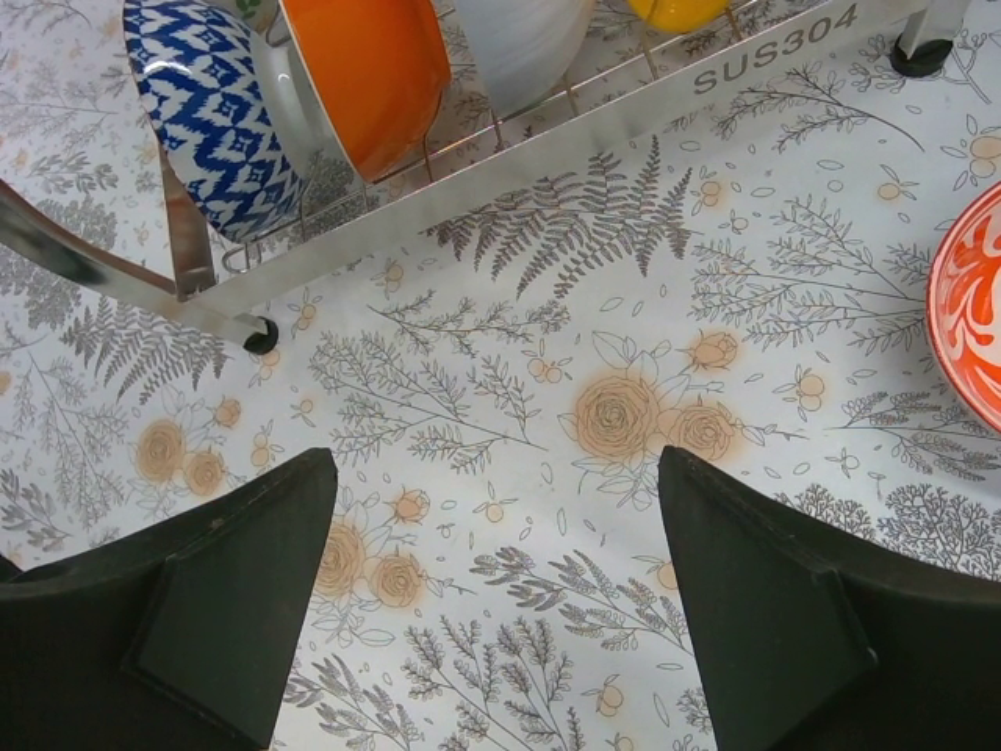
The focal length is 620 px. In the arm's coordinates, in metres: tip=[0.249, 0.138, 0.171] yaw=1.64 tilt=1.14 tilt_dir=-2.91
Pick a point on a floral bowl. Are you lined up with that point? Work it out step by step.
Floral bowl: at (185, 46)
Going straight down, the gripper lands at: (608, 498)
Offset right in the picture ≈ -0.145 m
Offset up in the picture ≈ 0.180 m
Picture right, in the arm's axes = (cos(yaw), sin(yaw)) = (cos(1.64), sin(1.64)) = (-0.069, 0.998)
Picture up, in the arm's axes = (-sin(yaw), cos(yaw)) = (-0.998, -0.069)
Move = offset right × picture right + offset up × picture up = -0.145 × (-0.069, 0.998) + 0.180 × (-0.998, -0.069) = (-0.170, -0.157) m
Goal = tip + move = (0.249, 0.138) + (-0.170, -0.157) = (0.079, -0.019) m
Length of the move = √((-0.170)² + (-0.157)²) = 0.231 m
Lined up (within 0.02 m)? 0.231 ≥ 0.02, so no
